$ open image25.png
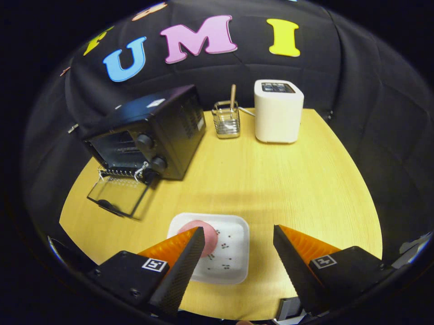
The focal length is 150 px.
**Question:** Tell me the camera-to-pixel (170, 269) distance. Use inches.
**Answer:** Seen from the camera, pixel (170, 269) lies at a depth of 2.5in.

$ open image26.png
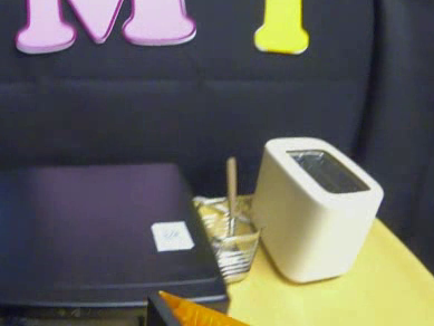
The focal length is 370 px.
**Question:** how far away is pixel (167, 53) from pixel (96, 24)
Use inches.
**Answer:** From pixel (96, 24) to pixel (167, 53) it is 6.4in.

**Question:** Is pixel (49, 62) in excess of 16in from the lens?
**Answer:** yep

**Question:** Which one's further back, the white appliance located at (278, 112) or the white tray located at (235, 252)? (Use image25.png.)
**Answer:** Given the white appliance located at (278, 112) and the white tray located at (235, 252), the farther one from the lens is the white appliance.

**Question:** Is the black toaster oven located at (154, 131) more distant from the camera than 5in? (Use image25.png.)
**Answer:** yep

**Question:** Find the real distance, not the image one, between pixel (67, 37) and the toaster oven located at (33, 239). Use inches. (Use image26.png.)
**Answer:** A string stretched from pixel (67, 37) to the toaster oven located at (33, 239) would measure 20.3in.

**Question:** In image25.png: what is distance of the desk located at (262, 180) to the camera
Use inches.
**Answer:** The camera is separated from the desk located at (262, 180) by 12.4in.

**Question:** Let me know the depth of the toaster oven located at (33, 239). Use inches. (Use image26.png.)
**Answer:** The toaster oven located at (33, 239) sits 10.7in from the camera.

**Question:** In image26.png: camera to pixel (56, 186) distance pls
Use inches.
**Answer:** Pixel (56, 186) lies at roughly 13.9in from the camera.

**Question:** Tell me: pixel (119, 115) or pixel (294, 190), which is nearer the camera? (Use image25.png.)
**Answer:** Out of pixel (119, 115) and pixel (294, 190), closest to the camera is pixel (294, 190).

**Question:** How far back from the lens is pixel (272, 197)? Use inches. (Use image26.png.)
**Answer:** From where the picture was taken, pixel (272, 197) is about 22.5in away.

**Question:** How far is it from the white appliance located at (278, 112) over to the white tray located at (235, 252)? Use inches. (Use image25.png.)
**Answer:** In the real scene, the white appliance located at (278, 112) and the white tray located at (235, 252) are separated by 13.9in, point to point.

